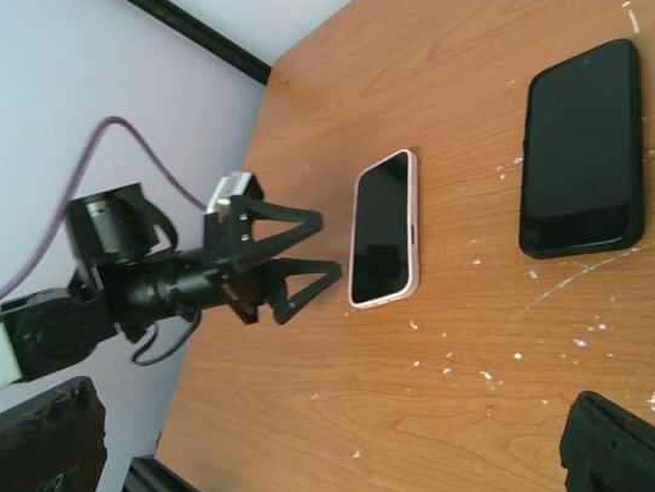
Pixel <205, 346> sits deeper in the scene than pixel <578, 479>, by 59.6 centimeters.
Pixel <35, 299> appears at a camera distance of 38.5 centimeters.
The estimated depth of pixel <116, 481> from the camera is 73.3 centimeters.
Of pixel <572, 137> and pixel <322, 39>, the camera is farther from pixel <322, 39>.
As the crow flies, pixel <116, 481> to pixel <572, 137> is 77.7 centimeters.
